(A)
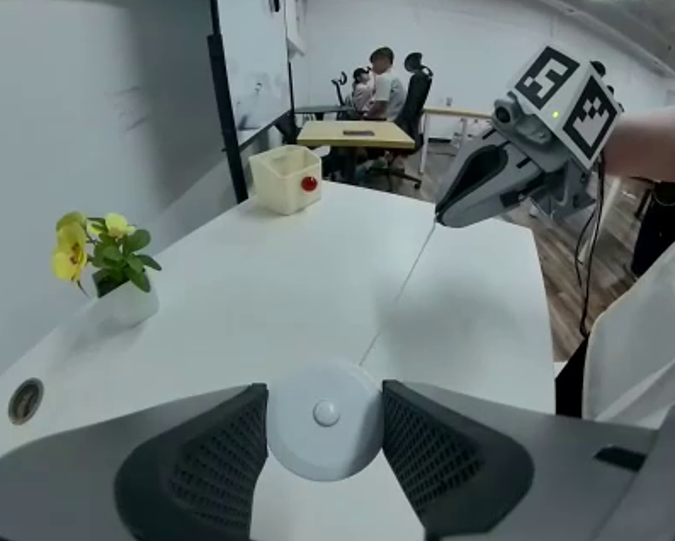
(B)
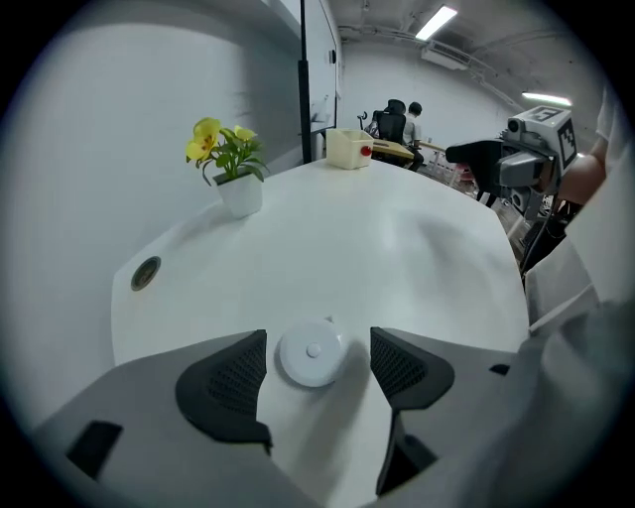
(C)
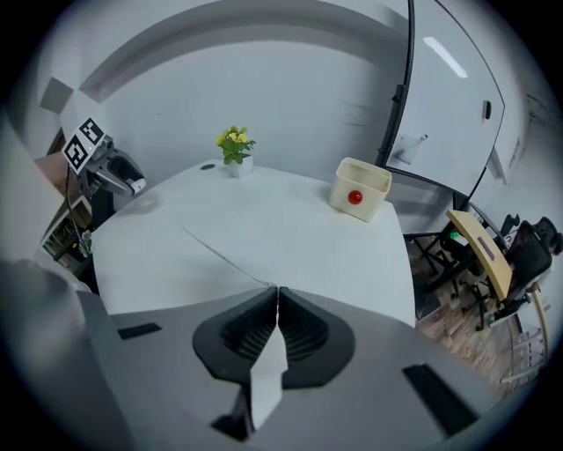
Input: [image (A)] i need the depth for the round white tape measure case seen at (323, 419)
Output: The round white tape measure case seen at (323, 419) sits about 3.6 in away.
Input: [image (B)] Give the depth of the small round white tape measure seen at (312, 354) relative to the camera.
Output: Approximately 3.4 in.
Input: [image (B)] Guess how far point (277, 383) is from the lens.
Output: Looks like 3.7 in.
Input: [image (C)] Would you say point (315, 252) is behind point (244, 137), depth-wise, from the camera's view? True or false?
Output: False.
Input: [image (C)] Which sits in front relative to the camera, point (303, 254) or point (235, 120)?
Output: The nearer one is point (303, 254).
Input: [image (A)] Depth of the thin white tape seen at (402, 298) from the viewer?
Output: The depth is 13.1 in.
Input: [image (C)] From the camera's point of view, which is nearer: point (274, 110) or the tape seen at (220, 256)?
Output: The tape seen at (220, 256) is closest.
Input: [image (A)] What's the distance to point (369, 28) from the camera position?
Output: About 121.2 in.
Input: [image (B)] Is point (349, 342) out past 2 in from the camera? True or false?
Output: True.
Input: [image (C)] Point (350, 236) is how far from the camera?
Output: I'd estimate 10.0 in.
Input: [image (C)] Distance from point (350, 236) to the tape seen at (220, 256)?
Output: I'd say 9.8 in.
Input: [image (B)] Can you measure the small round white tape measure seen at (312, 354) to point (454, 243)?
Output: That's roughly 10.6 in.
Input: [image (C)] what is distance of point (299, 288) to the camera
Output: It's about 7.0 in away.
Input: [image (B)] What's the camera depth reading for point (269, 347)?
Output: About 4.5 in from the camera.
